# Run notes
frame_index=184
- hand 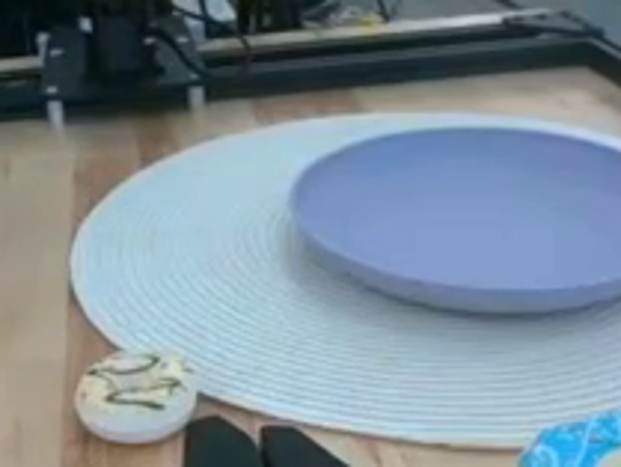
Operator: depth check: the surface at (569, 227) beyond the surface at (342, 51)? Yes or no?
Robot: No.
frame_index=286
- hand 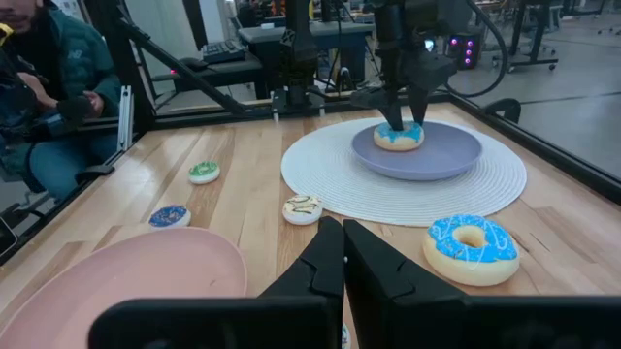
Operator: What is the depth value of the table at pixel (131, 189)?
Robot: Roughly 49.9 centimetres.
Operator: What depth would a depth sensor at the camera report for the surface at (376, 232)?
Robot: Roughly 36.3 centimetres.
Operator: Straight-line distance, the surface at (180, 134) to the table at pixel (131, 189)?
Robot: Roughly 24.2 centimetres.
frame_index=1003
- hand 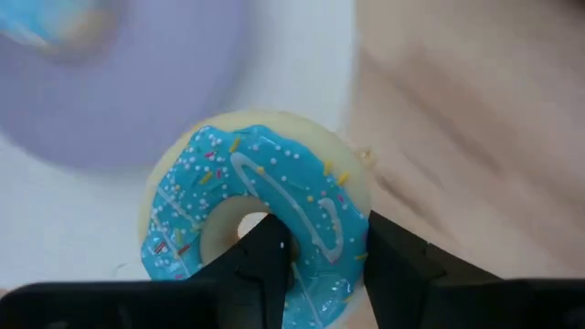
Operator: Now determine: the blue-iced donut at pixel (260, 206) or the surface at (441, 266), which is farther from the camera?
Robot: The blue-iced donut at pixel (260, 206).
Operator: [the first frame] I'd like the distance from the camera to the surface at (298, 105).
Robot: Roughly 74.2 centimetres.
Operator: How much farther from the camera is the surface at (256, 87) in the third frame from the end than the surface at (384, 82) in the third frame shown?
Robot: 58.6 centimetres.
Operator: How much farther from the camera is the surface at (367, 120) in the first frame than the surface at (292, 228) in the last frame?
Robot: 62.0 centimetres.
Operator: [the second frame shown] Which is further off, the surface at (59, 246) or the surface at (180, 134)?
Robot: The surface at (180, 134).
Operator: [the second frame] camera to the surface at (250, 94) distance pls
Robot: Roughly 112.4 centimetres.
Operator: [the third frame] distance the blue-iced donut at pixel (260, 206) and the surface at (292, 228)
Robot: Roughly 1.2 centimetres.
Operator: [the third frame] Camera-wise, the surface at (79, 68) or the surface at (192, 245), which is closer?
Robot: The surface at (192, 245).
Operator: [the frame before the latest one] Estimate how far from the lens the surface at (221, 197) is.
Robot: Roughly 45.7 centimetres.
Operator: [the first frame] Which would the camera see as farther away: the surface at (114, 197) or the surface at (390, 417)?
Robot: The surface at (114, 197).
